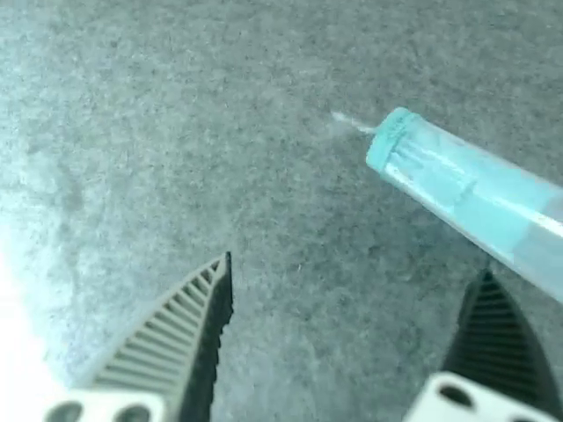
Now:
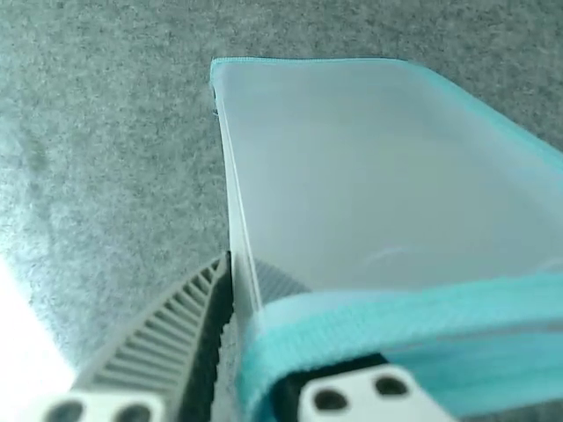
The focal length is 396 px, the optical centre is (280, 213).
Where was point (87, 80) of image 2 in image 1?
[134, 120]
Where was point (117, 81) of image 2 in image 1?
[165, 123]
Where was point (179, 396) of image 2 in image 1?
on the gripper
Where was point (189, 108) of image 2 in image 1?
[239, 157]
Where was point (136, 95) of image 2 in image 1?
[185, 139]
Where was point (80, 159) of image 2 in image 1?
[118, 202]
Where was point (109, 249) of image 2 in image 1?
[140, 303]
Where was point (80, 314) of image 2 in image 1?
hidden
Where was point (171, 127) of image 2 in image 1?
[219, 176]
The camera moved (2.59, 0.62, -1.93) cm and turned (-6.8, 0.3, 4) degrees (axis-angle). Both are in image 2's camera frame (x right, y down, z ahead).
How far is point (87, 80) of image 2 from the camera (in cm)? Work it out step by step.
Match in image 1: (134, 120)
Lens distortion: small
Without the rotation = (134, 120) rotated by (6.8, -0.3, -4) degrees = (119, 80)
Shift in x = 119 - 87 = 32 px
Pixels from centre = 119 - 280 = -161 px
Depth = (focal length × move right - pixels from centre × move ahead) / shift = (396 × 2.59 - (-161) × (-1.93)) / 32 = (1025.64 - 310.73) / 32 = 714.91 / 32 = 22.3 cm
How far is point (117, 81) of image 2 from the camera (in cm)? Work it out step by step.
Match in image 1: (165, 123)
Lens distortion: small
Without the rotation = (165, 123) rotated by (6.8, -0.3, -4) degrees = (151, 81)
Shift in x = 151 - 117 = 34 px
Pixels from centre = 151 - 280 = -129 px
Depth = (focal length × move right - pixels from centre × move ahead) / shift = (396 × 2.59 - (-129) × (-1.93)) / 34 = (1025.64 - 248.97) / 34 = 776.67 / 34 = 22.8 cm
